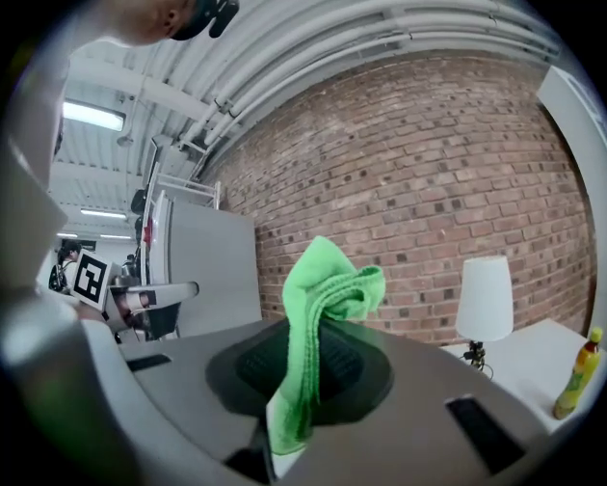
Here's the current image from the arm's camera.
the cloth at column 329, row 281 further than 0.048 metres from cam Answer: Yes.
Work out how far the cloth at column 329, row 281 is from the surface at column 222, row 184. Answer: 1.698 metres.
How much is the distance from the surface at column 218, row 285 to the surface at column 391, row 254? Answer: 0.830 metres.
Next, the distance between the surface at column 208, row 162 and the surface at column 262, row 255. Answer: 1.683 metres.
